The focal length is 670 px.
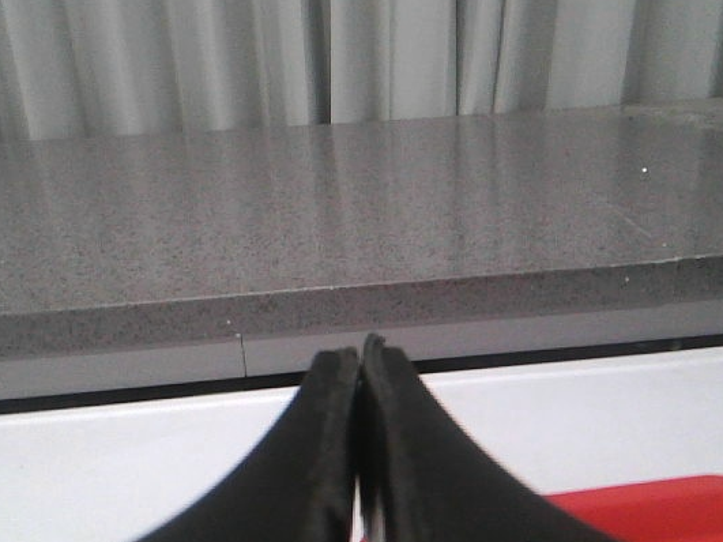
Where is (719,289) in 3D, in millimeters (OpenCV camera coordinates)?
(314, 16, 594)

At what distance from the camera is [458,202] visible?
732mm

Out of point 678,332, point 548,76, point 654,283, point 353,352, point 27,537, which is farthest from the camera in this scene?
point 548,76

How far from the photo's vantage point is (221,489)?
74mm

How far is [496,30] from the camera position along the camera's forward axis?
101.5 cm

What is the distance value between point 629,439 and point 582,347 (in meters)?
0.123

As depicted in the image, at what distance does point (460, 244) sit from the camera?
2.041 ft

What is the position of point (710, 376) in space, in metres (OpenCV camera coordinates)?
(0.297, 0.089, 0.581)

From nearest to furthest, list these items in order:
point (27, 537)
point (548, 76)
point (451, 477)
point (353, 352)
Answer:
point (451, 477)
point (353, 352)
point (27, 537)
point (548, 76)

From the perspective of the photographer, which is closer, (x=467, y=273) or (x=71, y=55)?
(x=467, y=273)

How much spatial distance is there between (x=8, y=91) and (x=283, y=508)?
1.177 metres

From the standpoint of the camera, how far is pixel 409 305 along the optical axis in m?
0.568

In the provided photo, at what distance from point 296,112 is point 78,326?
618 mm

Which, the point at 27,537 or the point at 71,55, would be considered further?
the point at 71,55

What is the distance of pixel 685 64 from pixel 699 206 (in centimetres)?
48.1

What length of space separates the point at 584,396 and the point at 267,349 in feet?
0.883

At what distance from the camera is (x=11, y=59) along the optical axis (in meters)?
1.008

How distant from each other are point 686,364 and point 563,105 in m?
0.596

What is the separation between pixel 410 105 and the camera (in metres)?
1.047

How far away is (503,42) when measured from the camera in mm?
1024

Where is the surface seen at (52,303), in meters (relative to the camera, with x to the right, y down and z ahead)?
(-0.253, 0.026, 0.550)

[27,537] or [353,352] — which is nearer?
[353,352]

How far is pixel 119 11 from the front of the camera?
958 mm
